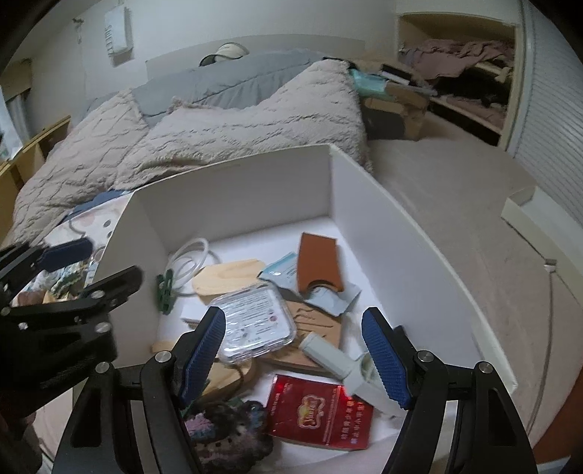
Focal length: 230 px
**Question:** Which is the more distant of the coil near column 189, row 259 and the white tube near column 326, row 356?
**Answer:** The coil.

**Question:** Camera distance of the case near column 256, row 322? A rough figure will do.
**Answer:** 20 cm.

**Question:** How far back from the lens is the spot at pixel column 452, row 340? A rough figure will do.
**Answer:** 12 cm.

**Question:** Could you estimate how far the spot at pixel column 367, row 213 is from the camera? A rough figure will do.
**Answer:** 22 cm.

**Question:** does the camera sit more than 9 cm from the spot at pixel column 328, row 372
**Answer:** Yep.

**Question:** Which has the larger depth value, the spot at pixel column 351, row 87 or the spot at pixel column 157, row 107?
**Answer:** The spot at pixel column 157, row 107.

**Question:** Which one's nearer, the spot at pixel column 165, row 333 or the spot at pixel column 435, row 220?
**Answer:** The spot at pixel column 165, row 333.

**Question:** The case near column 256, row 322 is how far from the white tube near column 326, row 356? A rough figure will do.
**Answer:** 7 cm.

